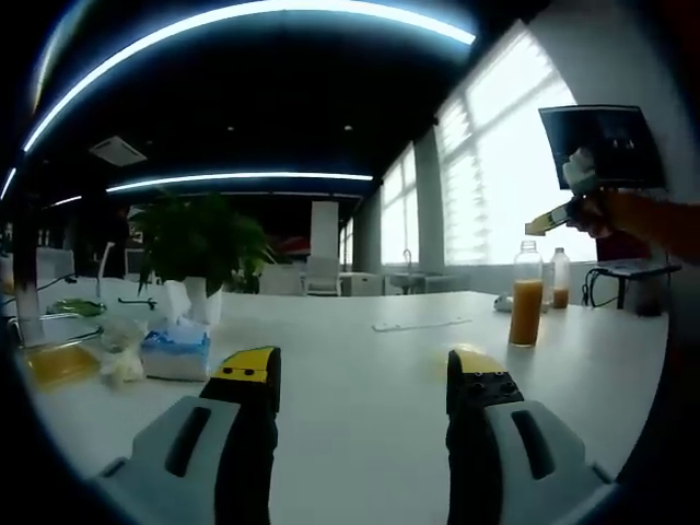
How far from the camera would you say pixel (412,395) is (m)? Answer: It's roughly 0.240 m from the lens.
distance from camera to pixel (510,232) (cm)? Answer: I'd say 140.9 cm.
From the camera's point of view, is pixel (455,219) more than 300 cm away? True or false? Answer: false
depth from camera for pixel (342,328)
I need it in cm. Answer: About 56.4 cm.
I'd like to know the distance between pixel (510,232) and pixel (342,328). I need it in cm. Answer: roughly 145.8 cm
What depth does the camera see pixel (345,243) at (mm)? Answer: Estimated at 5842 mm.
